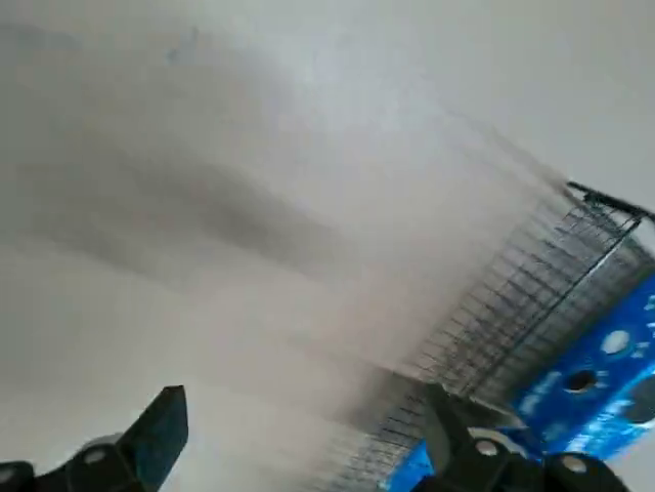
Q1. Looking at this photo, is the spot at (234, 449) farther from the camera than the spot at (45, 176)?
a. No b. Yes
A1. b. Yes

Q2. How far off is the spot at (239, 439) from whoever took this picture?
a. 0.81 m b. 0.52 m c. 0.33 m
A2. c. 0.33 m

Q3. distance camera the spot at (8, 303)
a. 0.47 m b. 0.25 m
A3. b. 0.25 m

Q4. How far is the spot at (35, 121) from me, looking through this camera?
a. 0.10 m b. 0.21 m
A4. b. 0.21 m

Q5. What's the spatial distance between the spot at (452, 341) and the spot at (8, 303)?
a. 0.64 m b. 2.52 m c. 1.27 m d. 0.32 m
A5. d. 0.32 m

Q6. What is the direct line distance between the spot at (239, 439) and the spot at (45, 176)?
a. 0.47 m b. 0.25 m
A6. b. 0.25 m

